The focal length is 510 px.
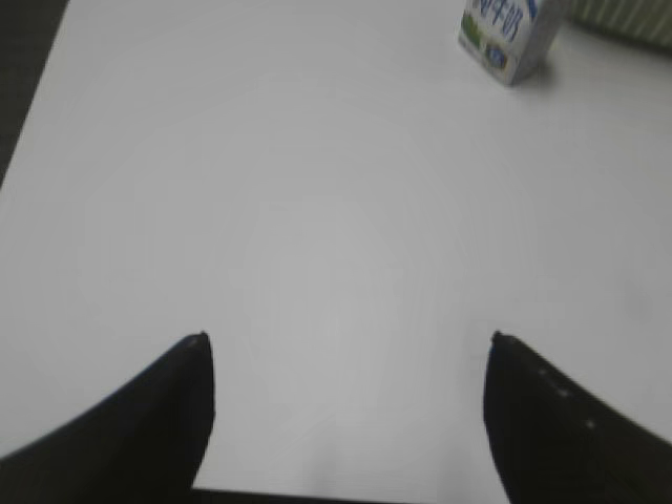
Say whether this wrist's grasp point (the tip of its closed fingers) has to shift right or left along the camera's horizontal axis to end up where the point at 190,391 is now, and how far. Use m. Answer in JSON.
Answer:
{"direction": "left", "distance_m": 0.032}

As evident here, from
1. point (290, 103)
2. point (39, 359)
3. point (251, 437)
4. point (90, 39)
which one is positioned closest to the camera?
point (251, 437)

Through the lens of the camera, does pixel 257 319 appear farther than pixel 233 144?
No

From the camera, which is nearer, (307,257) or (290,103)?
(307,257)

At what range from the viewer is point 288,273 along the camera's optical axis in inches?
13.69

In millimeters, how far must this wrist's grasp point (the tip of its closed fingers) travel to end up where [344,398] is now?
205

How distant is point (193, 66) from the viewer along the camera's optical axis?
0.42m

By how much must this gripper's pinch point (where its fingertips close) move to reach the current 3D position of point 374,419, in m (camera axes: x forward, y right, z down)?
(0.189, 0.019, 0.076)

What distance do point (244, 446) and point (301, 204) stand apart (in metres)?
0.16

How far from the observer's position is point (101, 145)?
1.298 feet

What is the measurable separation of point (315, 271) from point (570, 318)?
0.543ft

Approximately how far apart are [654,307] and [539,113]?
156 mm

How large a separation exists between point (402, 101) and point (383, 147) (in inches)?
1.72

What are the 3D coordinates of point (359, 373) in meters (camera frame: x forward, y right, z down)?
(0.320, 0.013, 0.084)

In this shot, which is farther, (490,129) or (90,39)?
(90,39)

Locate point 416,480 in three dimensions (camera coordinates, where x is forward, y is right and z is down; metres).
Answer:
(0.295, 0.044, 0.138)

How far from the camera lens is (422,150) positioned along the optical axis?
0.38 meters

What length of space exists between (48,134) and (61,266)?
0.371 ft

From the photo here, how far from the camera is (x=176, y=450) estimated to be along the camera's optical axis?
98mm

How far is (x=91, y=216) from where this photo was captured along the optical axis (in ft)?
1.22

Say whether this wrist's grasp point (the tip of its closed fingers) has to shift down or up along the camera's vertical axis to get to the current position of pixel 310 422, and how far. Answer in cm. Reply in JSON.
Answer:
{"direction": "down", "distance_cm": 7.9}

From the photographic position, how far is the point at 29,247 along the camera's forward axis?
36.5 centimetres

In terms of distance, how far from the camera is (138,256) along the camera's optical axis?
1.174 feet

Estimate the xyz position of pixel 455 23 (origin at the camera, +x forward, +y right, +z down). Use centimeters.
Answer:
(42.4, 9.5, -17.5)

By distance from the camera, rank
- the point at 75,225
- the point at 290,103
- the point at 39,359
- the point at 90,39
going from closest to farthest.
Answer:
the point at 39,359 → the point at 75,225 → the point at 290,103 → the point at 90,39

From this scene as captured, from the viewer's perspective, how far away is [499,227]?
35.4cm

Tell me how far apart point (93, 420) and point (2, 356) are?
12.35 inches
